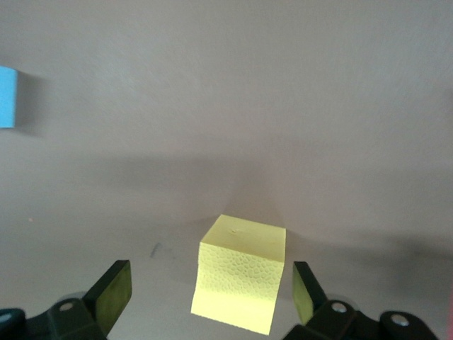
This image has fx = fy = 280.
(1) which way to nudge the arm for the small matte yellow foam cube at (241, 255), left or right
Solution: right
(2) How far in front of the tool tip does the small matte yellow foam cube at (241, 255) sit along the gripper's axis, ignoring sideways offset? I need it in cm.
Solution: 1.6 cm
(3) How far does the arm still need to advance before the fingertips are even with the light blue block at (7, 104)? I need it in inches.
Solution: 4.7 in
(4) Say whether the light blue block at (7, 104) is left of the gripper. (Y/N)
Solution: Y
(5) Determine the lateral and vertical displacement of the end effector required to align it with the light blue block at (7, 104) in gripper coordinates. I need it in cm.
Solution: left by 21.2 cm, up by 12.1 cm
